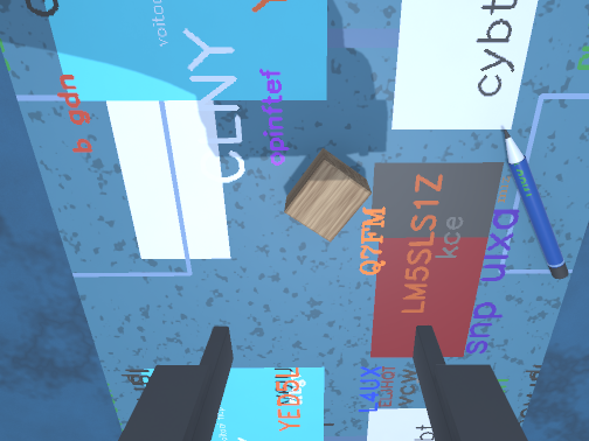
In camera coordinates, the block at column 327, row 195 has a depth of 227 mm.
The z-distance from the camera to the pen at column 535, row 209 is 243 mm.
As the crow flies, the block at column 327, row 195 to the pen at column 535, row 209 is 138 mm.
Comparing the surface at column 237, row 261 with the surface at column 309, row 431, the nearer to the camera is the surface at column 237, row 261.
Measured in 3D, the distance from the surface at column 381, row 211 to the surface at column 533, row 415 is 256 mm.
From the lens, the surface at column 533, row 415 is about 342 mm away.
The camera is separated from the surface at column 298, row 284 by 287 mm.
